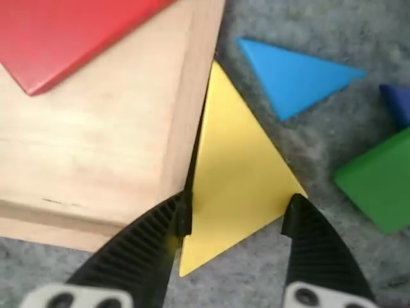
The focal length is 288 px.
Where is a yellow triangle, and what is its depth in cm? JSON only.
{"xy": [237, 161], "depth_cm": 11.6}
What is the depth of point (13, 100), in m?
0.112
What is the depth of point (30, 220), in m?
0.122
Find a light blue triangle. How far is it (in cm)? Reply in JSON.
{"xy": [295, 73], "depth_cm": 10.6}
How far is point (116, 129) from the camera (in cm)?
11.7
